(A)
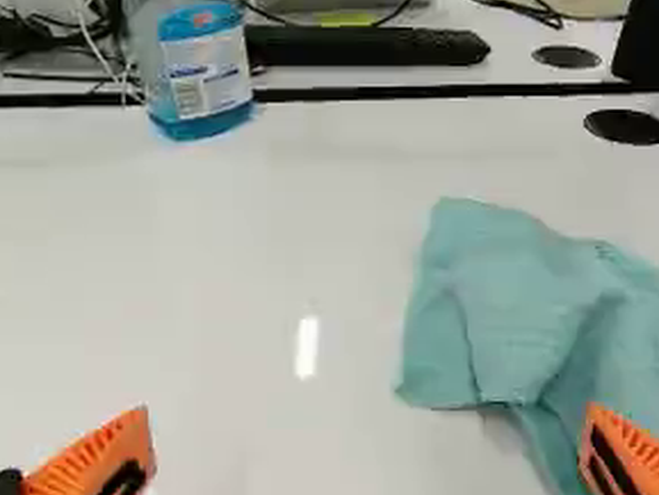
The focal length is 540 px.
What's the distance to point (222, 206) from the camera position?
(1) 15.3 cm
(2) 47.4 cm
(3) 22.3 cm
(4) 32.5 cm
(2)
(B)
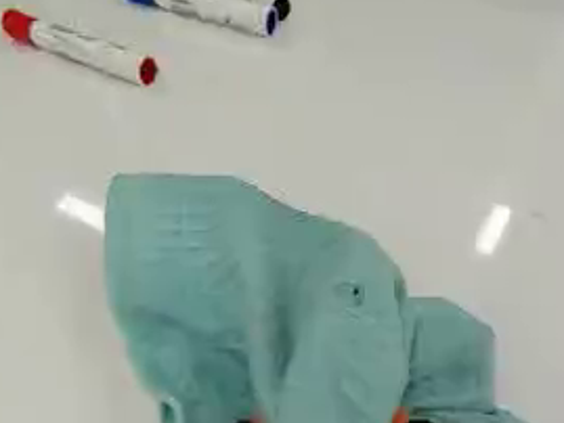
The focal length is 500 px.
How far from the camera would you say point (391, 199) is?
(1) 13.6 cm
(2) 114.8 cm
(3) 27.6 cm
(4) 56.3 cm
(3)
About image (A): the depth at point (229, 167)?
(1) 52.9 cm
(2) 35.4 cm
(1)
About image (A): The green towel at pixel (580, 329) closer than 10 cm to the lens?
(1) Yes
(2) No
(2)
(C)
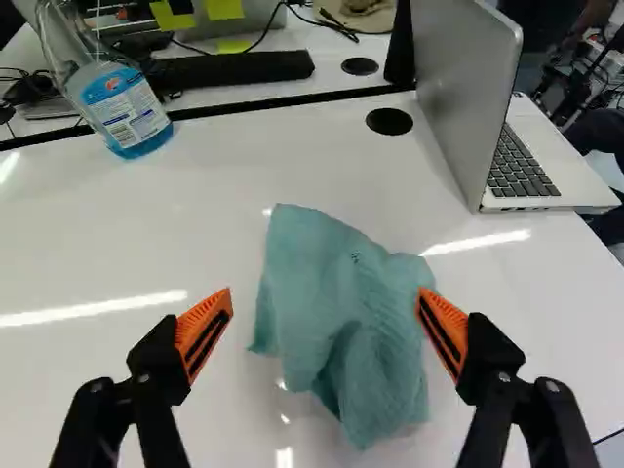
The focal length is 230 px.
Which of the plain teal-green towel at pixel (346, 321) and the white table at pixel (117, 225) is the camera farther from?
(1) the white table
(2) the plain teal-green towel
(1)
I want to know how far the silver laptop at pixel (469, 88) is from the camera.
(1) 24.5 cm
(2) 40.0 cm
(1)
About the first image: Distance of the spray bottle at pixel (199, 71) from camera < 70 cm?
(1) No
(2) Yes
(2)
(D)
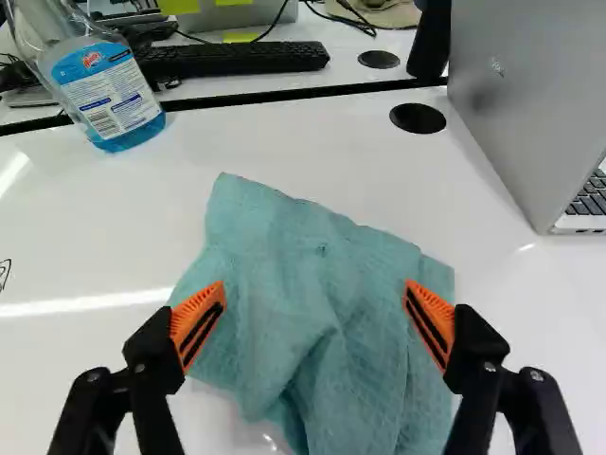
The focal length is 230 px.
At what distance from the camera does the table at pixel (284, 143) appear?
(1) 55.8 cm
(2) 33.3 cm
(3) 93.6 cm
(2)
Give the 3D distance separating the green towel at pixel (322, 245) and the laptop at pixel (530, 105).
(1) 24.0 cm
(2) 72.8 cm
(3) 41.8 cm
(1)
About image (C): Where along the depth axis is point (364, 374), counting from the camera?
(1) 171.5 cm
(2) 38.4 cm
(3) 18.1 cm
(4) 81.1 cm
(3)
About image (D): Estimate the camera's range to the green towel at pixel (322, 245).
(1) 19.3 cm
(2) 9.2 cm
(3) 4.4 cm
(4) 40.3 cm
(1)
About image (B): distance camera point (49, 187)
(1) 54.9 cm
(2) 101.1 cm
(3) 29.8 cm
(3)
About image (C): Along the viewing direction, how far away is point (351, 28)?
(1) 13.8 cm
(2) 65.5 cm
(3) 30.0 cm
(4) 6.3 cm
(2)
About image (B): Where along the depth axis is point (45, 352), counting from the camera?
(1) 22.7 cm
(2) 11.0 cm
(1)
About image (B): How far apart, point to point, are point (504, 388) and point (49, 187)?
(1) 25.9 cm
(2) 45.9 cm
(1)
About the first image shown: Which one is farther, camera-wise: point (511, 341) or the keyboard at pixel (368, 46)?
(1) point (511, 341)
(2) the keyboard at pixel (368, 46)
(2)
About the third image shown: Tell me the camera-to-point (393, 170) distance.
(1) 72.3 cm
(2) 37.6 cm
(2)
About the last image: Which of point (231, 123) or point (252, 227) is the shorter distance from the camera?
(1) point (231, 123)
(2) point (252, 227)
(2)
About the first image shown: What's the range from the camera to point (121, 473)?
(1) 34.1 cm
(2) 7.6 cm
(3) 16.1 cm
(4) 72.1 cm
(3)
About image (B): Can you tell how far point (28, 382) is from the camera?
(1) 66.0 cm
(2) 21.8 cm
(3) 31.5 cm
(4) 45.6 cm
(2)
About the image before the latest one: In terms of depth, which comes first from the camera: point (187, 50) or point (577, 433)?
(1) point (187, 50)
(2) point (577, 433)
(2)
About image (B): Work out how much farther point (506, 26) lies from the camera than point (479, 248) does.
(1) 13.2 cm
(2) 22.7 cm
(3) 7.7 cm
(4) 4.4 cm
(1)
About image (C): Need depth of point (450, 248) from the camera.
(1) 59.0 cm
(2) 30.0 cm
(2)
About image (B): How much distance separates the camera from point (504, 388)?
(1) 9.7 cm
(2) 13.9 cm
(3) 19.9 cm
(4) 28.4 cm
(3)
